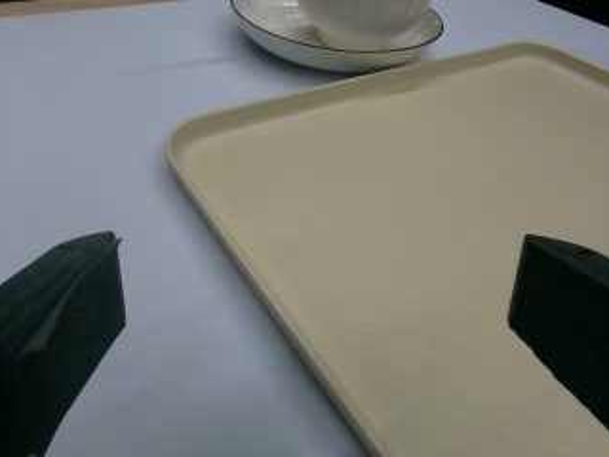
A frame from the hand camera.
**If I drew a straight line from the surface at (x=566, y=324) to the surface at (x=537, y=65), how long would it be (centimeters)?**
38.8cm

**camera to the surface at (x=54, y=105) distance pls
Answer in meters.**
0.255m

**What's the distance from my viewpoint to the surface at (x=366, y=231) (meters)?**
0.213m

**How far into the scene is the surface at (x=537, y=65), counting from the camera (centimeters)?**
39.2cm

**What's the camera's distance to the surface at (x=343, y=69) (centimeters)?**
31.1cm

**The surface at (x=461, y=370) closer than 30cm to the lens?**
yep

